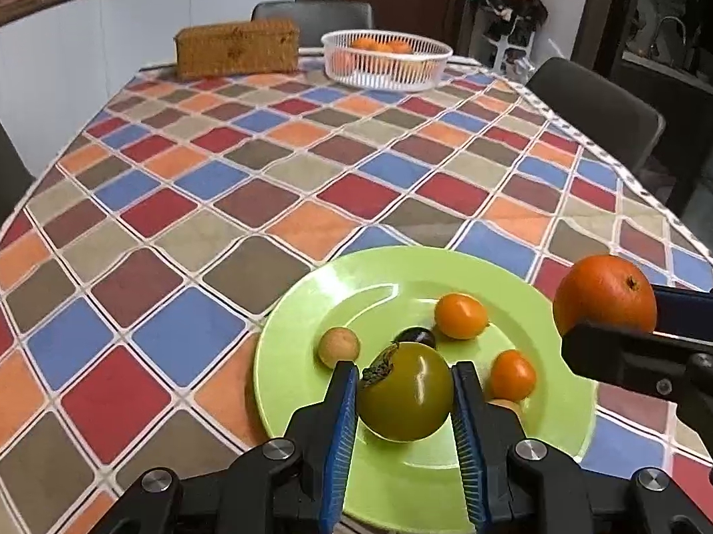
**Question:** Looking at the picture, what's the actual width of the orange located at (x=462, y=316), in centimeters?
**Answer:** I'd say 3.6 cm.

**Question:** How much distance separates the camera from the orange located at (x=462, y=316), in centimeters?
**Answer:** About 27.1 cm from the camera.

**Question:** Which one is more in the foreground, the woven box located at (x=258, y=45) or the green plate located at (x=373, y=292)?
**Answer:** That would be the green plate.

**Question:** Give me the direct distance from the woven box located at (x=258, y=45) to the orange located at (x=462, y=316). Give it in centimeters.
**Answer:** Approximately 70.5 cm.

